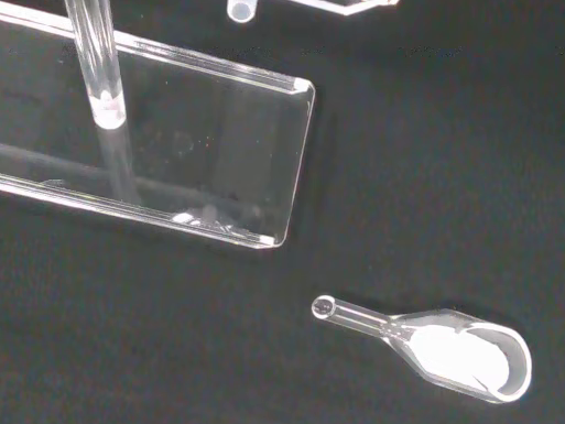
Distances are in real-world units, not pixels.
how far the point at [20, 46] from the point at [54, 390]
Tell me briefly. About 175 mm.
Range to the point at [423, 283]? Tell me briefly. 340 mm, roughly.
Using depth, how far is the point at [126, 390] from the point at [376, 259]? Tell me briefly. My estimate is 136 mm.
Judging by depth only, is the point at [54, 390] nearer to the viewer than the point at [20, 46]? Yes
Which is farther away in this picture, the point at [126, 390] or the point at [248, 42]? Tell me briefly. I'd go with the point at [248, 42].
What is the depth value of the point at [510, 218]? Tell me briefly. The point at [510, 218] sits about 360 mm away.
